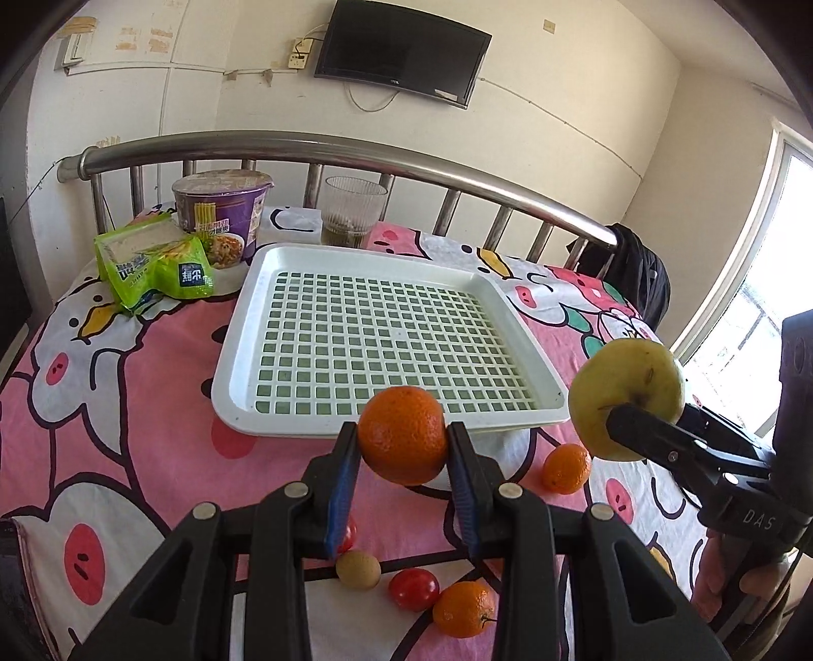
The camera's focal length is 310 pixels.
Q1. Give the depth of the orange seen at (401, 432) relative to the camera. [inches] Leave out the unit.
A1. 3.9

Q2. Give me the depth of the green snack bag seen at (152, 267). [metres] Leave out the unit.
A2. 0.229

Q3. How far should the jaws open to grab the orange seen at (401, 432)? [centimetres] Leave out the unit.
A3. 3.1

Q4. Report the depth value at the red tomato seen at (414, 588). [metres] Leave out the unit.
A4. 0.139

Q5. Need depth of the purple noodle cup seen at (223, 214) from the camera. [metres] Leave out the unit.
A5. 0.286

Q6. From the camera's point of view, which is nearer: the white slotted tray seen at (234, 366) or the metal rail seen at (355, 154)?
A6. white slotted tray

